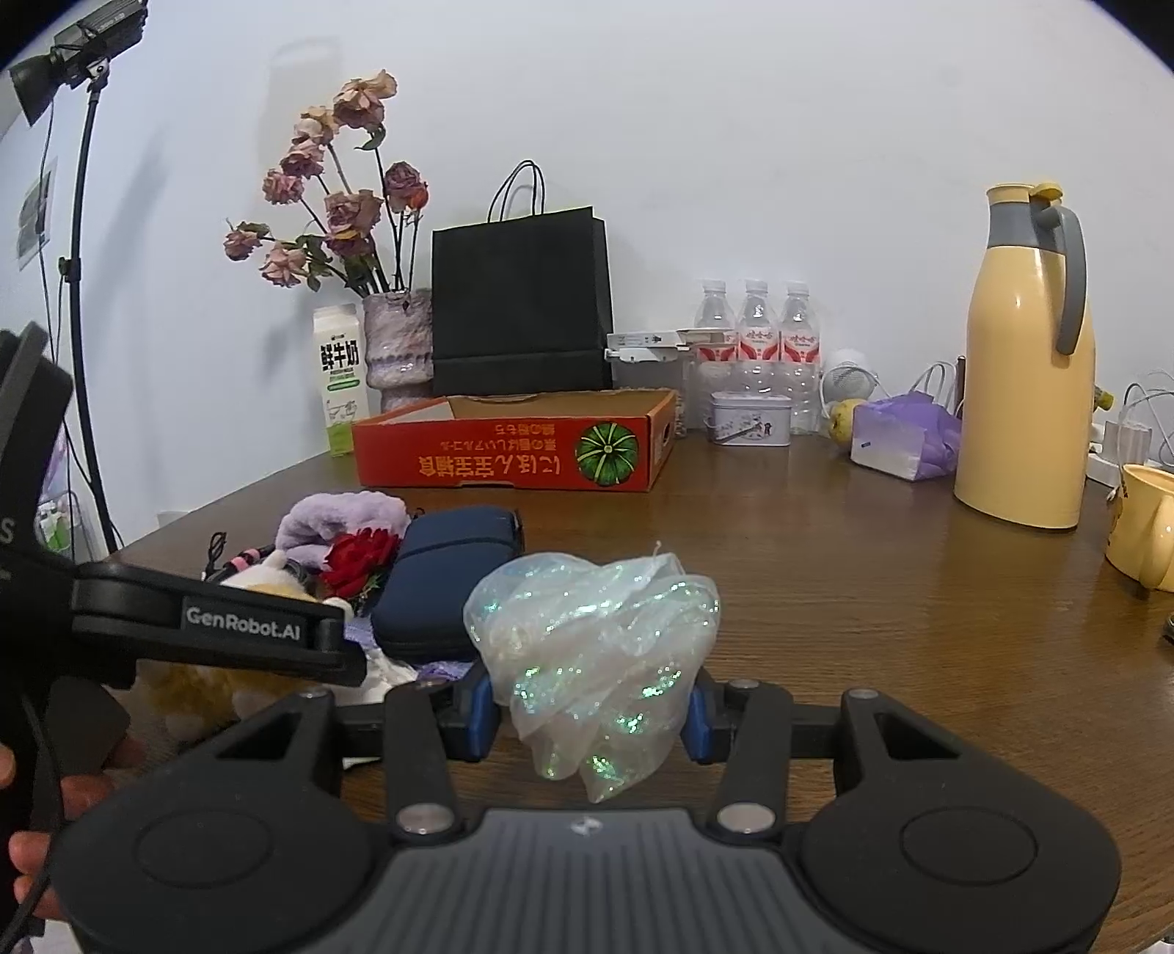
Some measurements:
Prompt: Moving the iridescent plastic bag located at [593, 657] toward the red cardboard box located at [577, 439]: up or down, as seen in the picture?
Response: Up

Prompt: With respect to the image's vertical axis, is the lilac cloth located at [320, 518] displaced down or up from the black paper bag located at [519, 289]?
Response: Down

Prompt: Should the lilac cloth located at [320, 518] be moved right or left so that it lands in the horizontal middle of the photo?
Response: Right

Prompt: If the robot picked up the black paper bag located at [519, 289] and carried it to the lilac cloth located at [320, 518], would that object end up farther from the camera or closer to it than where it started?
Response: Closer

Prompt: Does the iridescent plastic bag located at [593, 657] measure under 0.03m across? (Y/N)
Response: N

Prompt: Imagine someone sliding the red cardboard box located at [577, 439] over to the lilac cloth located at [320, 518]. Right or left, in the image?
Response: Left

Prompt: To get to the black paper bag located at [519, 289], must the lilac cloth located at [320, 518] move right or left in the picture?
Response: Right

